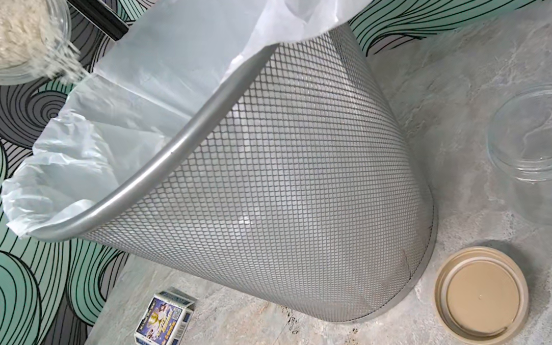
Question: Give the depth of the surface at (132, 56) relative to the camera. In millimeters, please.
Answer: 371 mm.

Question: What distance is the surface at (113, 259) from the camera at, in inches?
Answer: 33.3 in.

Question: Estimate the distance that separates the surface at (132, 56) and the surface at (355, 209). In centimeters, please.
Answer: 26.1 cm.

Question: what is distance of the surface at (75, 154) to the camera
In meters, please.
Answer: 0.306 m.

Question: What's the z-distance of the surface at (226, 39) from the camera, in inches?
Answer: 15.0 in.

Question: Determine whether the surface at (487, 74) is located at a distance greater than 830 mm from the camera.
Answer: No.

